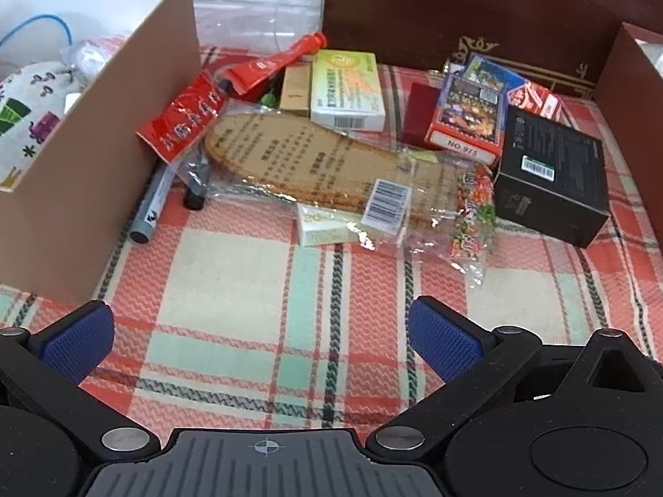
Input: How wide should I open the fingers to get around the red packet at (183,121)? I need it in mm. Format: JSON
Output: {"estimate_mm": 36}
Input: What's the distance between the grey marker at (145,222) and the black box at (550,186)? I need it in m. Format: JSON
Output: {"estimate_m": 0.299}
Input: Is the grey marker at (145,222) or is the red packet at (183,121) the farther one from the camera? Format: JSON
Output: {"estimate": "red packet"}
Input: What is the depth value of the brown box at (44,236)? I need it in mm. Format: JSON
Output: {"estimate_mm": 230}
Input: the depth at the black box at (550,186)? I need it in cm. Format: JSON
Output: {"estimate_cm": 30.3}
